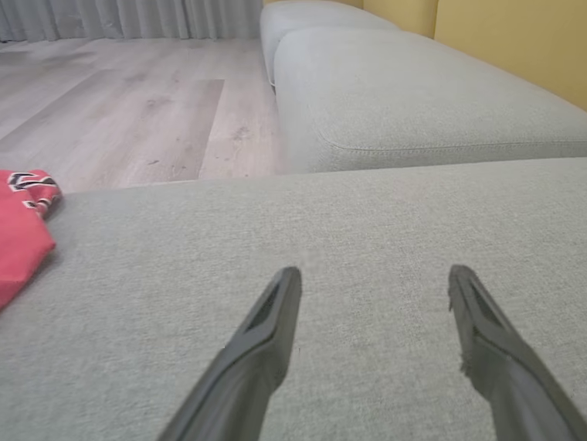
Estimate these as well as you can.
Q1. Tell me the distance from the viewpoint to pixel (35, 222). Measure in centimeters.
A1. That's 29.1 cm.

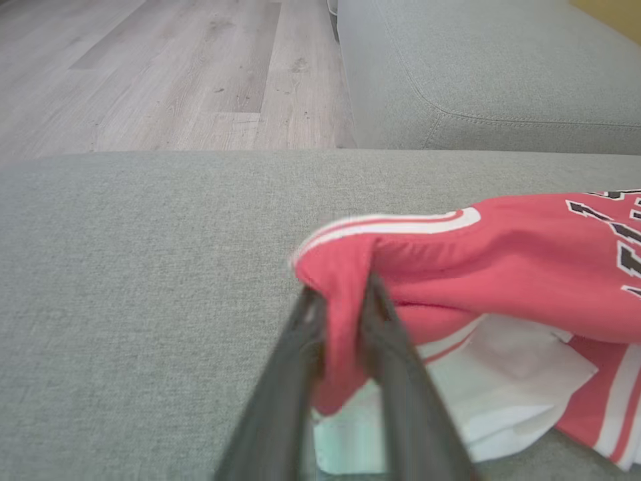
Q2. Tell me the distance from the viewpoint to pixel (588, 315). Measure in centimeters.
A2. That's 11.3 cm.

